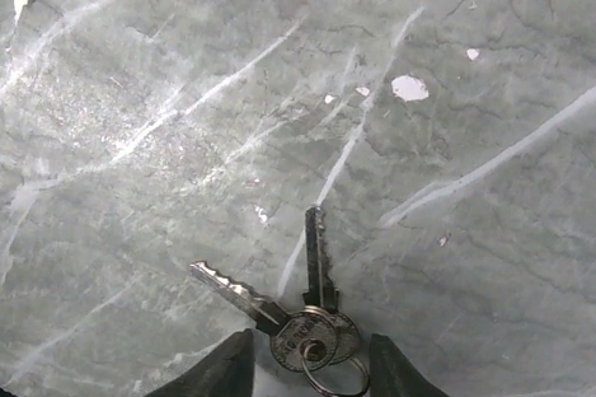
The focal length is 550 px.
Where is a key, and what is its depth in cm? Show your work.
Position in the image: (322, 297)
Edge pixels: (305, 228), (344, 360)
Apparent size = sqrt((344 - 305)^2 + (360 - 228)^2) = 138 px
Actual size: about 3.8 cm
Distance from the camera = focal length * actual size / apparent size = 550 * 3.8 / 138 = 15.1 cm
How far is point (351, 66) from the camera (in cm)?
12.4
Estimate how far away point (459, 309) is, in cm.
14.7
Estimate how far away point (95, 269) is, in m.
0.147
